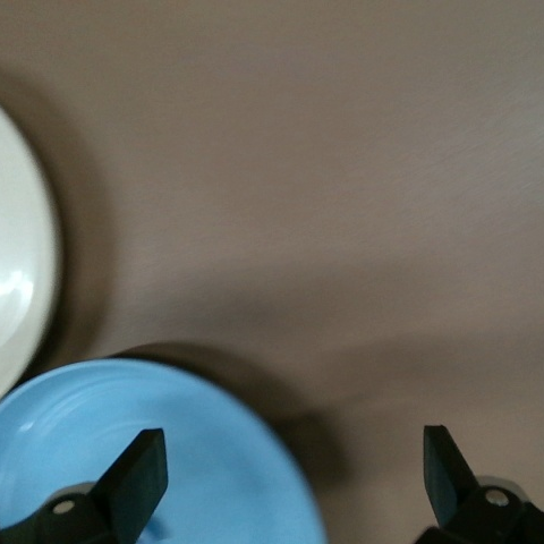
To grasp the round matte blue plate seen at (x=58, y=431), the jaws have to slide left.
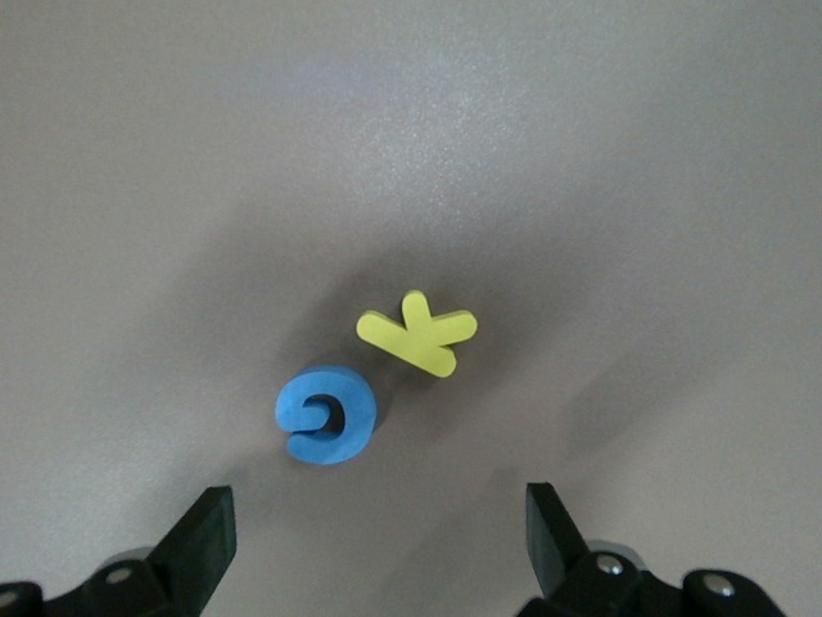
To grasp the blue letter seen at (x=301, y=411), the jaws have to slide left.
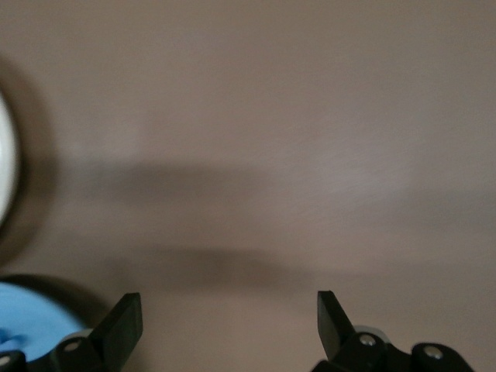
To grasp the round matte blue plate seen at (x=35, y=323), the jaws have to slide left.
